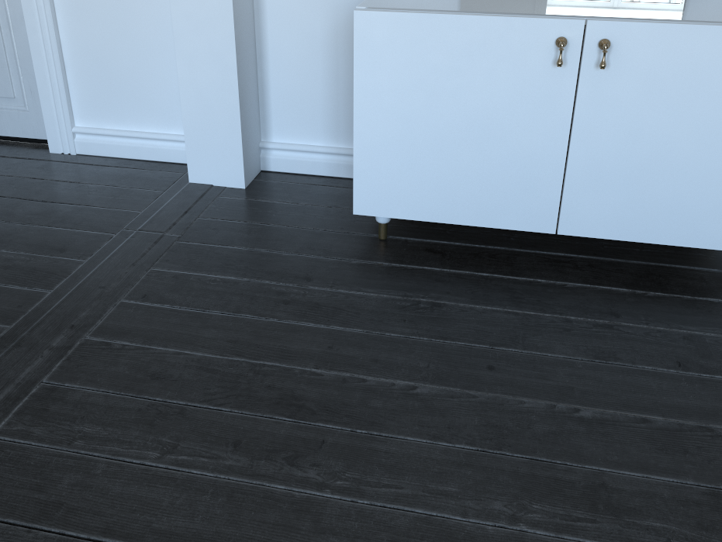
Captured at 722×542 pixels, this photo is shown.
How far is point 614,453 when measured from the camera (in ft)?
4.68

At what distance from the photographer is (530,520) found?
1288 mm

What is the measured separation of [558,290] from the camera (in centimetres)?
194

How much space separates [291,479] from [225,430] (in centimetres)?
20

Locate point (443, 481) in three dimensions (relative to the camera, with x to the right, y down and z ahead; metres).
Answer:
(0.16, 0.40, 1.36)

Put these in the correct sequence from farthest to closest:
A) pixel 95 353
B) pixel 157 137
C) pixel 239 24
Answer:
pixel 157 137, pixel 239 24, pixel 95 353

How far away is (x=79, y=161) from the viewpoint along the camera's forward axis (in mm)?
2740

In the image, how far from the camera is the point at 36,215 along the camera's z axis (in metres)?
2.32

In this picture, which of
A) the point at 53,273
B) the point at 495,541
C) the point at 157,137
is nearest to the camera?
the point at 495,541

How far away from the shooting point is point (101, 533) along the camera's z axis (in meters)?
1.26

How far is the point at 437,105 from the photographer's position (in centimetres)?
185

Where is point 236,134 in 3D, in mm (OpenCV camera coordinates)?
(-447, -489, 2415)

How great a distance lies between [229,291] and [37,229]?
0.78 meters

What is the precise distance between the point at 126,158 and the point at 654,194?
2.00m

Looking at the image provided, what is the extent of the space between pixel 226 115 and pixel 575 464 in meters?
1.63

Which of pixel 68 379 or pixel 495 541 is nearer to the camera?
pixel 495 541

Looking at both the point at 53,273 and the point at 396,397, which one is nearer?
the point at 396,397

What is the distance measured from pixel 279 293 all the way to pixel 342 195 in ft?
2.22

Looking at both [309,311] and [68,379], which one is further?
[309,311]

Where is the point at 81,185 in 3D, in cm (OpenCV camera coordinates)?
(-105, -32, 254)

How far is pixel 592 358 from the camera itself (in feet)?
5.53

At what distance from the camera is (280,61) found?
2.45 m

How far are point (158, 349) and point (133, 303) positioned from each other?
0.23 metres
